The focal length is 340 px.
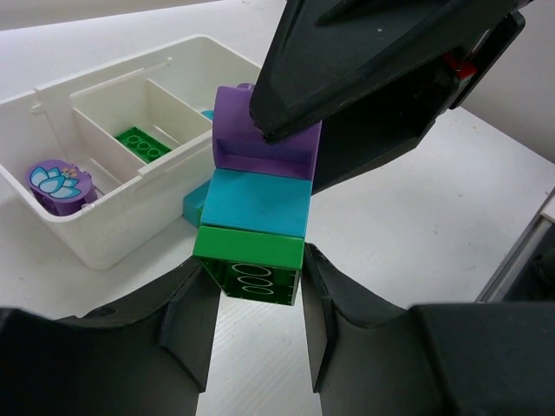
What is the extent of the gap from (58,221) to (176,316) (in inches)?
7.22

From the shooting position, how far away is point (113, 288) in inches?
11.30

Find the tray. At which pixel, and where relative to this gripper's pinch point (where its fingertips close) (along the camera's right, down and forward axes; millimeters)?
[131, 217], offset (-114, -12, 123)

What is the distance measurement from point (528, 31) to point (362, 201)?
0.41 m

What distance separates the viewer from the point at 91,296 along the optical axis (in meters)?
0.28

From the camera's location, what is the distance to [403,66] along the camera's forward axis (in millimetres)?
98

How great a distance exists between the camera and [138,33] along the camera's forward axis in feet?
1.83

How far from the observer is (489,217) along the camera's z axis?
43.7cm

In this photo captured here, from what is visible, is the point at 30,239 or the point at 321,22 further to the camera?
the point at 30,239

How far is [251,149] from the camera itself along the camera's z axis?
10.7cm

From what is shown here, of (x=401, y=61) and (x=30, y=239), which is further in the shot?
(x=30, y=239)

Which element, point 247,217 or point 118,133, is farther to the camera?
point 118,133

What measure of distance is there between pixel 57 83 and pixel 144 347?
32.5 centimetres

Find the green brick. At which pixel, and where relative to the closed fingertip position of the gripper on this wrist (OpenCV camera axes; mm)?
(250, 261), offset (-3, -2, -49)

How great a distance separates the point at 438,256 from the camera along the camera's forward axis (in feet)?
1.24

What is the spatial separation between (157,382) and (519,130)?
2.354 feet

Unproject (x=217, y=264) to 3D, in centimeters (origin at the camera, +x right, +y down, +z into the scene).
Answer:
(-2.0, 1.7, 11.0)

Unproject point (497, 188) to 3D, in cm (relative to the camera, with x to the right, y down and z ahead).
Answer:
(31.2, -3.5, 48.0)

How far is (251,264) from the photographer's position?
10.3 cm
